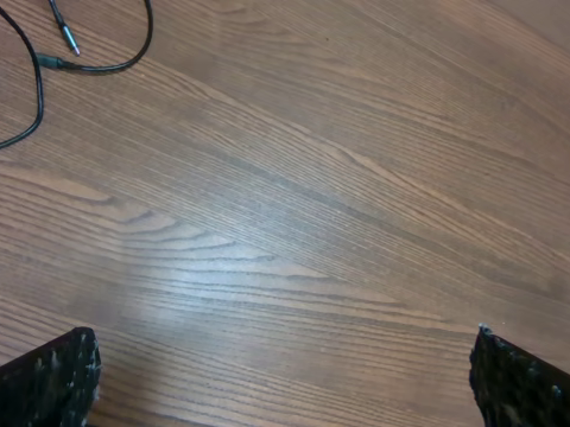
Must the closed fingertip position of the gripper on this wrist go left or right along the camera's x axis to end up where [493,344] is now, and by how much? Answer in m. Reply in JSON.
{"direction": "right", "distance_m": 0.047}

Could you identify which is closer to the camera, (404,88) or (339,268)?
(339,268)

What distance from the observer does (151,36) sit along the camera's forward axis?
0.434 meters

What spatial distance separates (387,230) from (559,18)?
0.577 meters

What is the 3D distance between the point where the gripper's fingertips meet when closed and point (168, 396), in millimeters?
334

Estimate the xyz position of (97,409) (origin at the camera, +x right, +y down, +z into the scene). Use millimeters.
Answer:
(-171, 180, 353)

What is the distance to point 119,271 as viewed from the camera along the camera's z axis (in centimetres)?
38.1

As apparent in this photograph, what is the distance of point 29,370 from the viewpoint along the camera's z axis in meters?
0.071

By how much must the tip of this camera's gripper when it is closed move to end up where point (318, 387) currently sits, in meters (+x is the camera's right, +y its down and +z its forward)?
(0.037, 0.159, 0.329)

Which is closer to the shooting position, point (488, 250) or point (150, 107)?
point (150, 107)

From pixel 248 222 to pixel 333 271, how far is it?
0.379ft

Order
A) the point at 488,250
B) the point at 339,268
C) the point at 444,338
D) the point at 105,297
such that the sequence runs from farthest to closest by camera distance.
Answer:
the point at 488,250 → the point at 444,338 → the point at 339,268 → the point at 105,297

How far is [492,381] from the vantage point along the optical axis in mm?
85

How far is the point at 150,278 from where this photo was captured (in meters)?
0.389

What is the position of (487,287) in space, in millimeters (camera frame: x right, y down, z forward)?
(280, 103, 528)

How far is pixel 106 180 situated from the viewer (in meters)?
0.393

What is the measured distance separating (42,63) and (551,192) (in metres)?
0.715

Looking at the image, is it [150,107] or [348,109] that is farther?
[348,109]

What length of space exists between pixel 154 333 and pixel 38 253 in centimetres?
13.2

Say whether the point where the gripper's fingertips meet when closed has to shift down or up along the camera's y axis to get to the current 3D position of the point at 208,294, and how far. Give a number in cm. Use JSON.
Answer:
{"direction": "down", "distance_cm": 5.1}

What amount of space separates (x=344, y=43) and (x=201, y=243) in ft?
1.100

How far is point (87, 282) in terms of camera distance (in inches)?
14.55

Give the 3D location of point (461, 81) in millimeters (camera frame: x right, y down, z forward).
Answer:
(271, -203, 585)

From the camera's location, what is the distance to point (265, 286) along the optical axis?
42.6 cm

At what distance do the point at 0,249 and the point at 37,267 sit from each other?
0.035 metres

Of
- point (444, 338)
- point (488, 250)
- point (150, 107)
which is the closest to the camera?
point (150, 107)

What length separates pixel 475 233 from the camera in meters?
0.539
